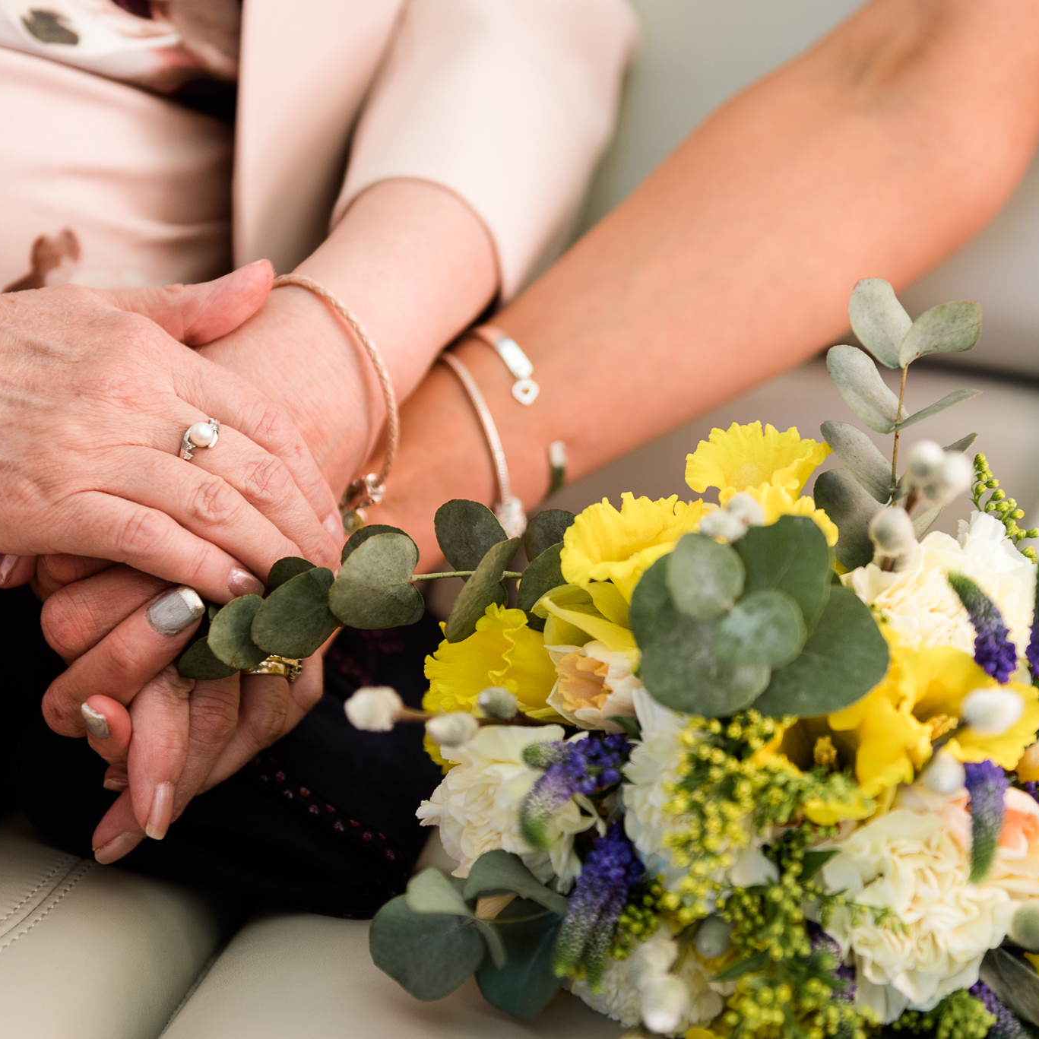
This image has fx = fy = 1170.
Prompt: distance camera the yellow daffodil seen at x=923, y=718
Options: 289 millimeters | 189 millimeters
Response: 289 millimeters

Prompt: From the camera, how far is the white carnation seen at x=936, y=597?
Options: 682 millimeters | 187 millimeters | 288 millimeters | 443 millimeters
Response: 288 millimeters

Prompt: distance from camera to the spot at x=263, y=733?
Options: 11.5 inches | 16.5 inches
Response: 16.5 inches

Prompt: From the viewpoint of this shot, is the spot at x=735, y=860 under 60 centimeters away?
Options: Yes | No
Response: Yes

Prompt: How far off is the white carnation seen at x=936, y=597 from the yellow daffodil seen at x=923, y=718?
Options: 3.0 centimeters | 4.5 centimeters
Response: 3.0 centimeters

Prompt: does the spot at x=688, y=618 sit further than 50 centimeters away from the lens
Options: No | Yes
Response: No

